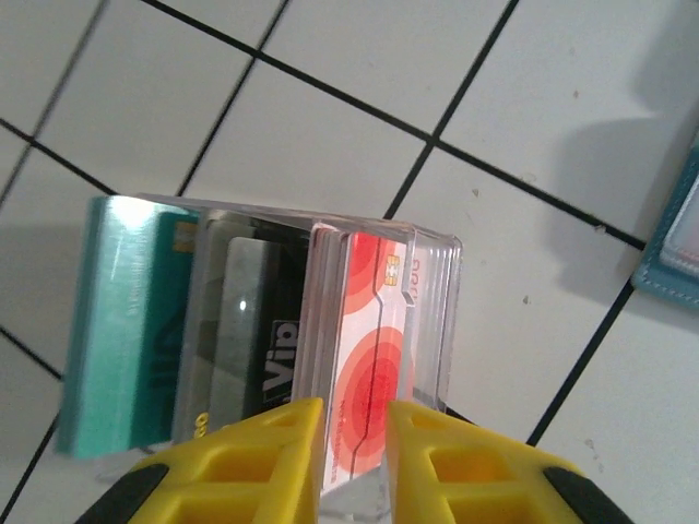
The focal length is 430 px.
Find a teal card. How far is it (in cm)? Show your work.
Location: (116, 328)
Edge pixels: (110, 453), (144, 200)
Apparent size = √((144 − 110)² + (453 − 200)²) = 255 px
True size ≈ 8.5 cm
Distance = focal length × true size ÷ apparent size = 430 × 8.5 ÷ 255 = 14.3 cm
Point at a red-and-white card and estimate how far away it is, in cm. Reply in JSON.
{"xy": [377, 349], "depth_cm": 15.1}
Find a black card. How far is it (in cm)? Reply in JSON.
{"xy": [257, 328], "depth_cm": 14.8}
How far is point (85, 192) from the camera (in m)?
0.233
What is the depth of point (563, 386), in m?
0.176
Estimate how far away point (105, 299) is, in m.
0.138
